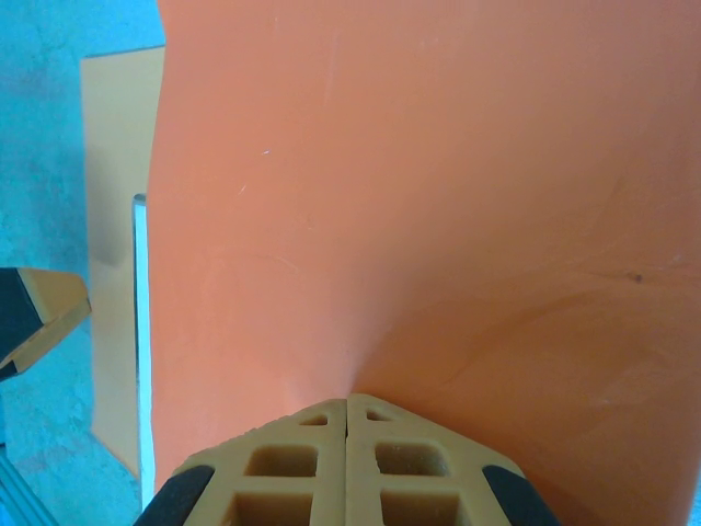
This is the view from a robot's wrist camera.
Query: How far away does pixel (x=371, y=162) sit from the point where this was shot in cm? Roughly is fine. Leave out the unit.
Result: 8
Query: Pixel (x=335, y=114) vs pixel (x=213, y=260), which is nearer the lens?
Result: pixel (x=335, y=114)
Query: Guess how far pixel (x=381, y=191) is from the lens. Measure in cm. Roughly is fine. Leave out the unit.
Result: 8
